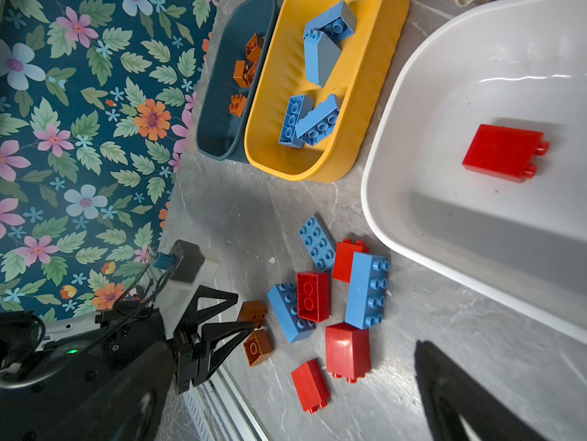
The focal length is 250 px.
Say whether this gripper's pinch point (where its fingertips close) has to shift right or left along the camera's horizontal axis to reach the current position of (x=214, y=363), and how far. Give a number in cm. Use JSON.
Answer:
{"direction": "left", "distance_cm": 9.2}

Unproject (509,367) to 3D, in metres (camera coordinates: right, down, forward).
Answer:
(0.153, 0.098, 0.183)

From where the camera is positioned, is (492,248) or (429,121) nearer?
(492,248)

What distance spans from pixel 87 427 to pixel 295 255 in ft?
0.929

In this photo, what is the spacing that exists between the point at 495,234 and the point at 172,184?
828mm

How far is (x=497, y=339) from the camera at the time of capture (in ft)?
0.622

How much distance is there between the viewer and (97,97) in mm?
616

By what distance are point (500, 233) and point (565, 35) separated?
0.123m

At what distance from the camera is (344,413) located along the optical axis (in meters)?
0.263

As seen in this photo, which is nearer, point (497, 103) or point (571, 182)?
point (571, 182)

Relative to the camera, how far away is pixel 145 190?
0.756 metres

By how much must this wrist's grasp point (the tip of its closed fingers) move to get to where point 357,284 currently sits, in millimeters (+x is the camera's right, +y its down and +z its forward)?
(63, 8, 141)

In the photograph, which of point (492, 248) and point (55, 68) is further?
point (55, 68)

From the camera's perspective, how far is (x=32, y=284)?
0.655m

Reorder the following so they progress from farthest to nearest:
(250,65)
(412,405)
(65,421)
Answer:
(250,65), (412,405), (65,421)

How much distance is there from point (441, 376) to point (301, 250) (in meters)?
0.256

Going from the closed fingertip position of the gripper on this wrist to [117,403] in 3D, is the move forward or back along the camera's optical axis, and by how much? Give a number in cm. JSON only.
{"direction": "back", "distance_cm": 2.4}

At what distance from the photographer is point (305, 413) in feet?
0.968

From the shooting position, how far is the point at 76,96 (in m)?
0.591

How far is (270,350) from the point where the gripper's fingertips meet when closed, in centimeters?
27.0

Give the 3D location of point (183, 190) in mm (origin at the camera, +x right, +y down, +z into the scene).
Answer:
(-300, -76, 660)

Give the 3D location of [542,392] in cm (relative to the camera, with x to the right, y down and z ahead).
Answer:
(16.5, 10.6, 17.1)

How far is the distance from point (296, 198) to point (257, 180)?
10.4 centimetres

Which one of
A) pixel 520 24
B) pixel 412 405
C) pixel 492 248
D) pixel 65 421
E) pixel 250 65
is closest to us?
pixel 65 421

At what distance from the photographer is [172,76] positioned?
70.3 cm

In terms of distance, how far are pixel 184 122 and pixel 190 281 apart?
658mm

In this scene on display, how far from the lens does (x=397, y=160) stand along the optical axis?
0.218 metres
